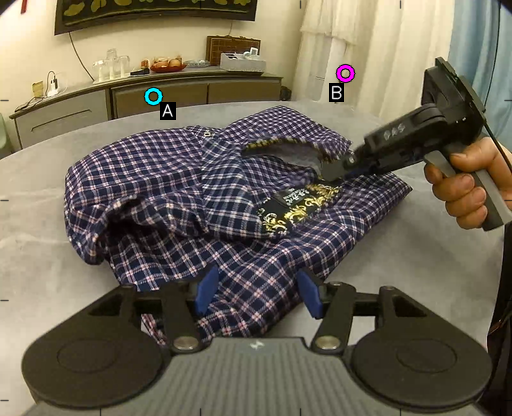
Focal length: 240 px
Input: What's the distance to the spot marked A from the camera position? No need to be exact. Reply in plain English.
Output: The photo places the spot marked A at a depth of 4ft.
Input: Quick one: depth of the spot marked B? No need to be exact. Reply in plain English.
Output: The range from the camera to the spot marked B is 5ft.
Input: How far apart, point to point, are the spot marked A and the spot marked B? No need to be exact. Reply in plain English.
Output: A straight line from the spot marked A to the spot marked B would be 5ft long.
